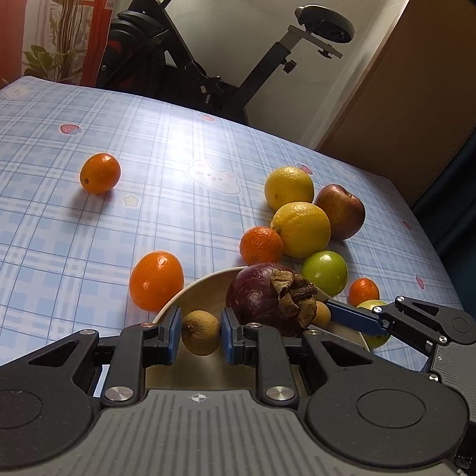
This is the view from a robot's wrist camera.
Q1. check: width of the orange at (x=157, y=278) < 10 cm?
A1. yes

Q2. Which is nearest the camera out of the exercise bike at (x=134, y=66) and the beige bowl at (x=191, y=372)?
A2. The beige bowl, I think.

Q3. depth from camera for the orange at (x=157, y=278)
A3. It's roughly 6.7 in from the lens.

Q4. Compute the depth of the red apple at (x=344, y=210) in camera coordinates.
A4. Depth: 10.7 in.

